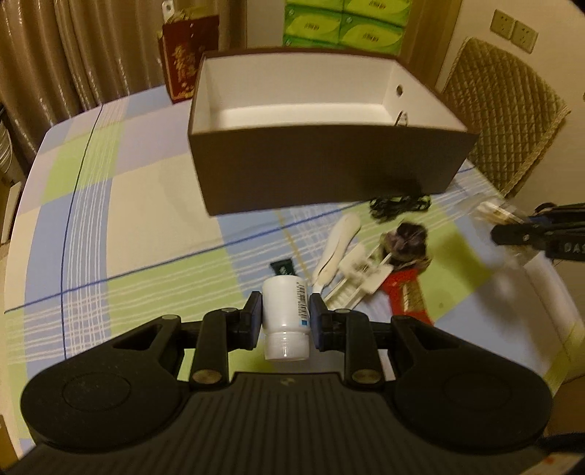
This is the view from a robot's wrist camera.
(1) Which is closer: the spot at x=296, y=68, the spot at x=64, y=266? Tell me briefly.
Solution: The spot at x=64, y=266 is nearer the lens.
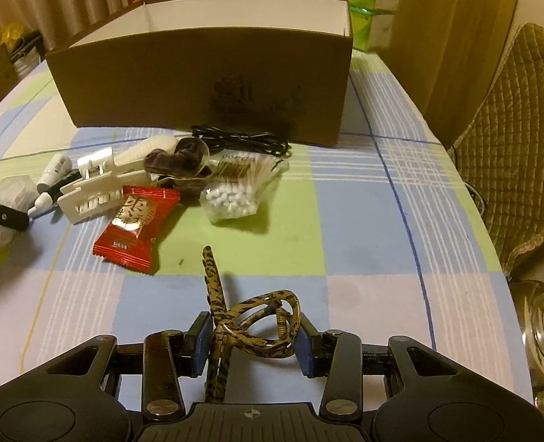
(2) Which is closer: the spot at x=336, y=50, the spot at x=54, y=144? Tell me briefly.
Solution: The spot at x=336, y=50 is nearer the lens.
